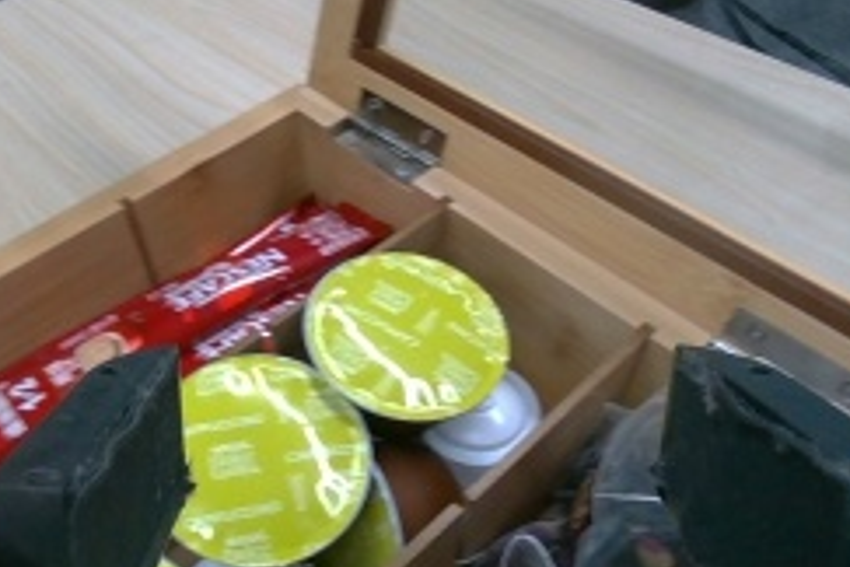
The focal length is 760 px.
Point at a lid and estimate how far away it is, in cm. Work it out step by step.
Position in the image: (271, 425)
Edges: (269, 566), (279, 357)
Size in pixels = √((279 - 269)² + (566 - 357)²) = 209 px
Physical size ≈ 5.2 cm
Distance = focal length · physical size / size in pixels = 760 · 5.2 / 209 = 18.9 cm
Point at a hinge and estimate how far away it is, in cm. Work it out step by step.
Position in the image: (386, 134)
Edges: (377, 162), (406, 114)
Size in pixels = √((406 - 377)² + (162 - 114)²) = 56 px
Physical size ≈ 1.8 cm
Distance = focal length · physical size / size in pixels = 760 · 1.8 / 56 = 24.4 cm
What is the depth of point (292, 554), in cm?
17.0
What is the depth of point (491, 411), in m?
0.217
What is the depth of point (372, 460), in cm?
18.7
